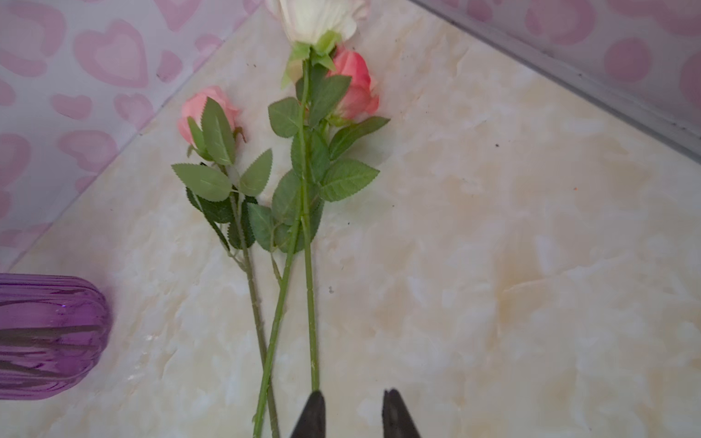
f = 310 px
the surface at x=71, y=272 distance from the surface at x=139, y=264 - 4.4 inches.
the surface at x=507, y=295 distance from the surface at x=389, y=104 - 6.9 inches.
the surface at x=342, y=89 distance from the surface at x=235, y=356 - 8.4 inches.
the surface at x=389, y=104 depth value - 10.8 inches.
the surface at x=235, y=356 distance from viewpoint - 9.7 inches.
distance from camera to the surface at x=71, y=272 - 14.2 inches.
the surface at x=507, y=295 or the surface at x=342, y=89 farther away - The surface at x=342, y=89.
measured depth of the surface at x=71, y=267 - 14.3 inches.
